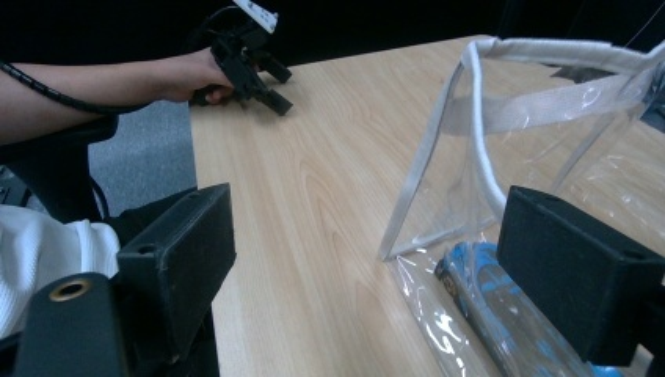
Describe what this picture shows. A wrist or hand-held camera looks over a light wood-grain table, with dark gripper jaws in the foreground, a transparent bag holding a blue-patterned item on the right, and a person's arm with a black gripper device at the upper left.
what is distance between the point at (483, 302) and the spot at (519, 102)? The actual distance between the point at (483, 302) and the spot at (519, 102) is close to 153 mm.
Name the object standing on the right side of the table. It is a clear plastic bag with white edging.
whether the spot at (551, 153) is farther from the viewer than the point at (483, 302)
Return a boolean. True
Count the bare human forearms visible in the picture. There is one bare forearm.
